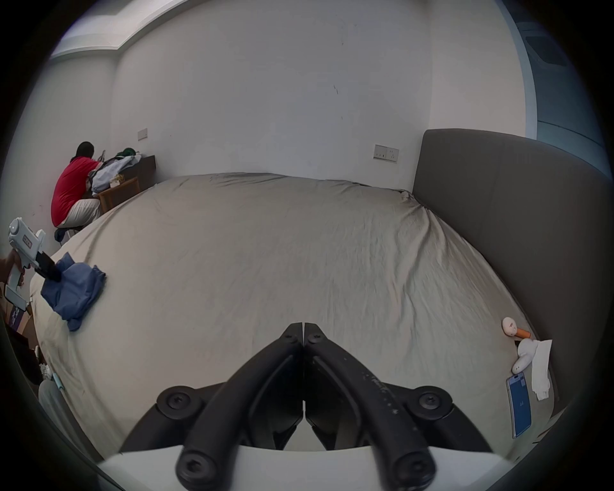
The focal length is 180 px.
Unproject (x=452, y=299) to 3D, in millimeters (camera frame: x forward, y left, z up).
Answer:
(335, -353, -128)

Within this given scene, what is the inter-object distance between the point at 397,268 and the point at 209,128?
1.510 m

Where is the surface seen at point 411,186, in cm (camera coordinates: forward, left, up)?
(117.2, -78.0, 44.4)

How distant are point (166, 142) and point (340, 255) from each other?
1756 millimetres

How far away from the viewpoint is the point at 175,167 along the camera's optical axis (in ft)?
4.067

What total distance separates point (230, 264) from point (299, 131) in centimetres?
106.5

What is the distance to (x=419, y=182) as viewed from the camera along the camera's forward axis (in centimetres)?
103.2

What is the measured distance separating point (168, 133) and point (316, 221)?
160.2 cm

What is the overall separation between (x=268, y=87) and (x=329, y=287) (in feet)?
4.318

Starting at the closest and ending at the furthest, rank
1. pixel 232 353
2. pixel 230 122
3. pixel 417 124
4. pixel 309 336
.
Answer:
pixel 309 336 < pixel 232 353 < pixel 417 124 < pixel 230 122

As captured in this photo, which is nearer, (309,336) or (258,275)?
(309,336)

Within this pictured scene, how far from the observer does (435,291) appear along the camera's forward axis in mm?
360

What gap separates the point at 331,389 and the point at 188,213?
0.776 meters

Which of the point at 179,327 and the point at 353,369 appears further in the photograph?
the point at 179,327

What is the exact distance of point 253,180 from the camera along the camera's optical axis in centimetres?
108.0

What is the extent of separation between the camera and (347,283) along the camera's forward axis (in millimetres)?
376

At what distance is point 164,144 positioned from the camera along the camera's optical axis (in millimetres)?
1120

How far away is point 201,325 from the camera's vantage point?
0.255m

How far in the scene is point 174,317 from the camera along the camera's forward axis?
254 millimetres

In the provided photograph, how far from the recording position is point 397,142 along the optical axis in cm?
102.2

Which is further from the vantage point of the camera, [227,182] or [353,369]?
[227,182]

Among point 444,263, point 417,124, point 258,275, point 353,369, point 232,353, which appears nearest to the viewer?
point 353,369

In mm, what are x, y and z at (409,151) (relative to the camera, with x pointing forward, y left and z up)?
(1042, -721, 669)
